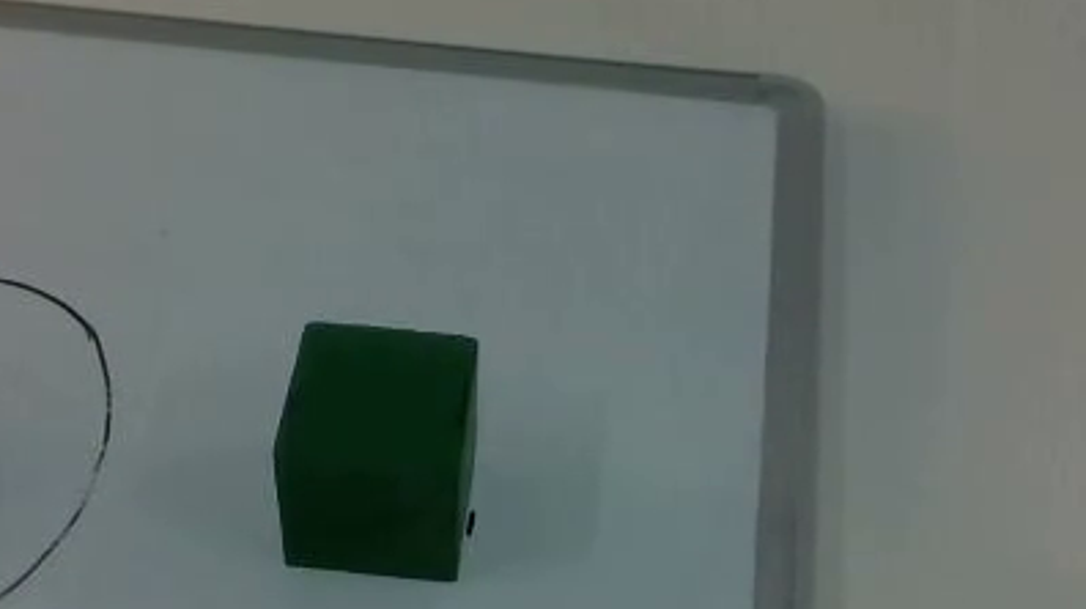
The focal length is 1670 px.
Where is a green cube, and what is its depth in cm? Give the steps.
Location: (374, 448)
Edge pixels: (362, 570), (386, 330)
Span in the image = sqrt((386 - 362)^2 + (570 - 330)^2) = 241 px
Actual span: about 6.6 cm
Distance from the camera = focal length * actual span / span in the image = 1670 * 6.6 / 241 = 45.7 cm
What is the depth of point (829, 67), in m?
0.630
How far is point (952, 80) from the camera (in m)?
0.624
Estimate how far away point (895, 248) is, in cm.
56.4
